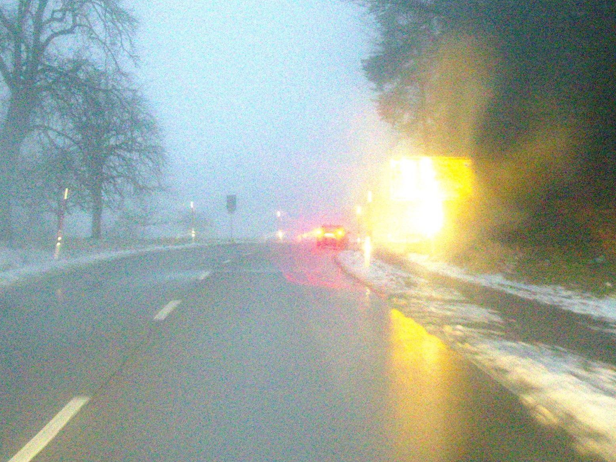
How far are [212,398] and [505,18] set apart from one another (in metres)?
20.0

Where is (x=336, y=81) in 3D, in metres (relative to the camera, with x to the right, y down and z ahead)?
(1.15, -5.94, 54.62)

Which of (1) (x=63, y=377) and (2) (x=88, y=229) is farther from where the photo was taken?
(2) (x=88, y=229)

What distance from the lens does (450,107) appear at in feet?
179

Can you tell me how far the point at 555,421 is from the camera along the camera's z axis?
1001 centimetres

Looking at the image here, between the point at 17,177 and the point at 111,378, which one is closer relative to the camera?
the point at 111,378

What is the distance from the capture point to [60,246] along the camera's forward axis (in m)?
38.7

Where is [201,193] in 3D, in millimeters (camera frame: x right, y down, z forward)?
(-5633, -1974, 71965)

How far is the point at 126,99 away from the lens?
56.1 m

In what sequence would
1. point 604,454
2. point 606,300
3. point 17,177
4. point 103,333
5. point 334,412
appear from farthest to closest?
point 17,177 → point 606,300 → point 103,333 → point 334,412 → point 604,454

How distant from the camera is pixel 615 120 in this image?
2762 centimetres

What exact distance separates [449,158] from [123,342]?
40.2 metres

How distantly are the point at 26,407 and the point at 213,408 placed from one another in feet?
4.80

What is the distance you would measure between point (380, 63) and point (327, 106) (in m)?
2.70

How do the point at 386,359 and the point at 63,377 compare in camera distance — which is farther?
the point at 386,359

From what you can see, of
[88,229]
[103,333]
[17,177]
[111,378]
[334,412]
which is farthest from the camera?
[17,177]

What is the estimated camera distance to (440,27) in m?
54.1

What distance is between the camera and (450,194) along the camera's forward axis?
179ft

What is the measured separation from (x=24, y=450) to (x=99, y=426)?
101 cm

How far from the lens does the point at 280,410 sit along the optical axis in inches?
409

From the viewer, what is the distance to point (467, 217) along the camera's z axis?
179 feet

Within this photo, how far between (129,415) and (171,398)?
100 centimetres

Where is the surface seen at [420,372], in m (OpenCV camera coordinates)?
(4.51, 5.64, 54.71)
